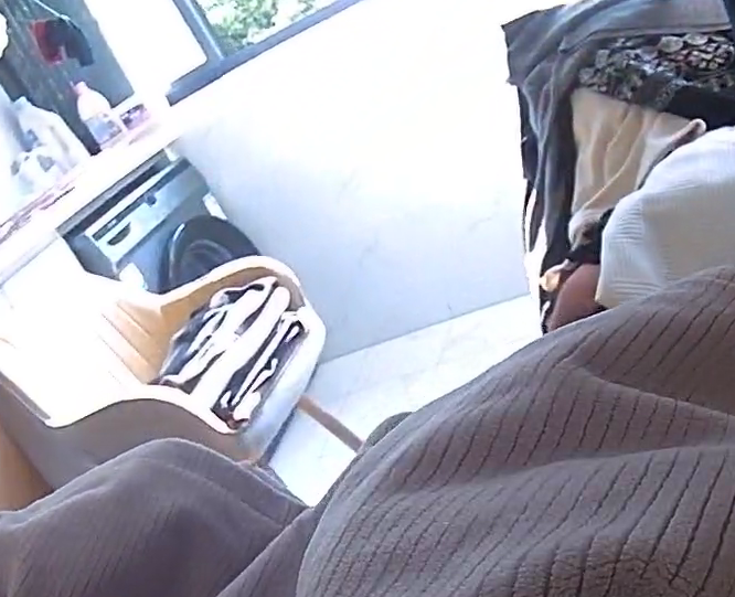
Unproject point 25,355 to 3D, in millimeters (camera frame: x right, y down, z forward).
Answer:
(-752, 95, 1733)

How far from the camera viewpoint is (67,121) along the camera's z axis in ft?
9.948

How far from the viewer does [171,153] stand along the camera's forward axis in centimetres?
263.3

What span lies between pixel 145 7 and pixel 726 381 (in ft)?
10.398

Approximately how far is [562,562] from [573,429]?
0.021 metres

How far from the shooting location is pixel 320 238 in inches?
100.42

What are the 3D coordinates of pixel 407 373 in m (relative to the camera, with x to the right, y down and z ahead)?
(0.116, 0.217, 2.403)

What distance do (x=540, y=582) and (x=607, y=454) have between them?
0.070ft

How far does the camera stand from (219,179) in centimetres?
257.5

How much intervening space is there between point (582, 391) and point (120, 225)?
8.420 ft

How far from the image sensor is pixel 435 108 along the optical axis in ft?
7.331

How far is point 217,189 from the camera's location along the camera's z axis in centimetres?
259.9

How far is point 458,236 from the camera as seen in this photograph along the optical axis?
2389mm

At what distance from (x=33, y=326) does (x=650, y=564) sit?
75.73 inches

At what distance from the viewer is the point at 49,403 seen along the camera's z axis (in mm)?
1670

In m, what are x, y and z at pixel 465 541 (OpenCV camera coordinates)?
(0.011, 0.026, 0.088)

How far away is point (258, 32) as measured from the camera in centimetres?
270.3
